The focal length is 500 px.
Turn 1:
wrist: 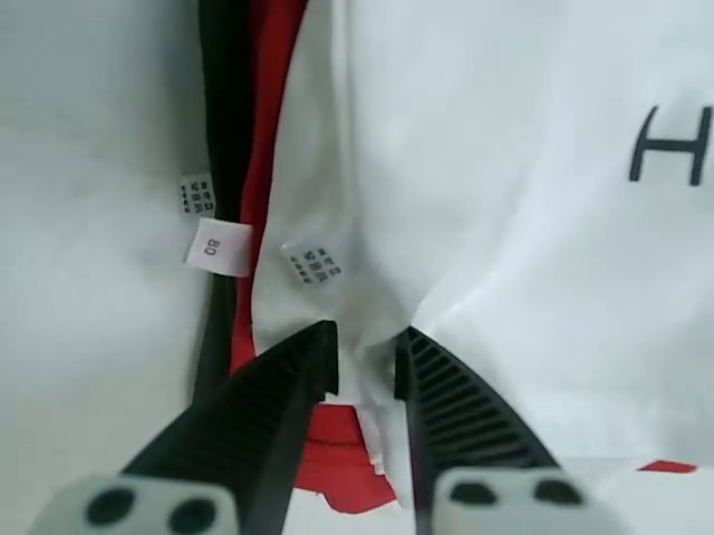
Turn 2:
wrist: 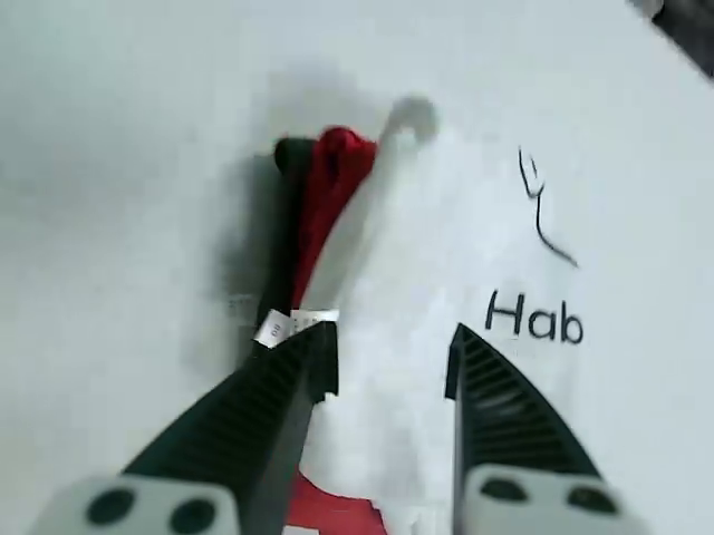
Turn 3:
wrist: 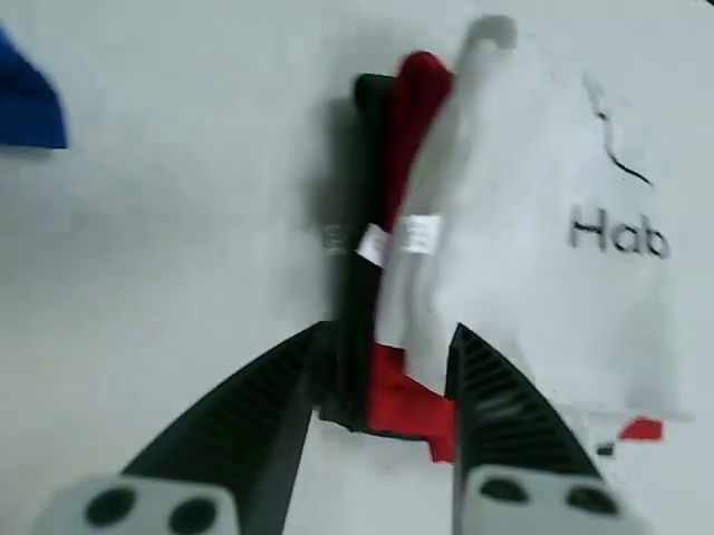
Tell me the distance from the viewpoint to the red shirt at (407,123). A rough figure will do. Approximately 8 in.
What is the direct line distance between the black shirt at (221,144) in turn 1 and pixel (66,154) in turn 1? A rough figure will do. Somewhere around 2 in.
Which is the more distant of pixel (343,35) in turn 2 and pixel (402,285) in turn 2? Pixel (343,35) in turn 2 sits farther back.
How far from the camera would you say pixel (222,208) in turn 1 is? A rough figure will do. It's about 6 in away.
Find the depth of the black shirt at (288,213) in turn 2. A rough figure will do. The camera is 8 in from the black shirt at (288,213) in turn 2.
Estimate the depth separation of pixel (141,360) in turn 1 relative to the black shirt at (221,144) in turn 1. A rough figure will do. Just about 1 in.
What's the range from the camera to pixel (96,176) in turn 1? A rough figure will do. I'd estimate 6 in.
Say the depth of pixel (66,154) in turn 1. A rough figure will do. Pixel (66,154) in turn 1 sits about 6 in away.
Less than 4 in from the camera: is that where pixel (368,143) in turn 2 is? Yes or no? No
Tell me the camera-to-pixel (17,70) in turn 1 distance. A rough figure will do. Its depth is about 6 in.
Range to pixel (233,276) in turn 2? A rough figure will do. About 9 in.
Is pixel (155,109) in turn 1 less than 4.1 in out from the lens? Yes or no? No
